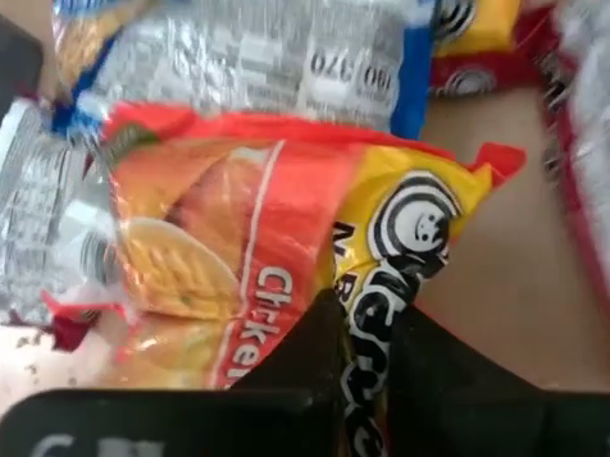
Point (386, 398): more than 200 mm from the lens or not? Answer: no
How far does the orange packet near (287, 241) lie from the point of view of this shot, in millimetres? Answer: 98
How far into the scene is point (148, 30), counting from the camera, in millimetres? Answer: 140
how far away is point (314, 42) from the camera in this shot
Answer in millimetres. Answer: 118
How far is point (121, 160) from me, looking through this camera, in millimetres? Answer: 125
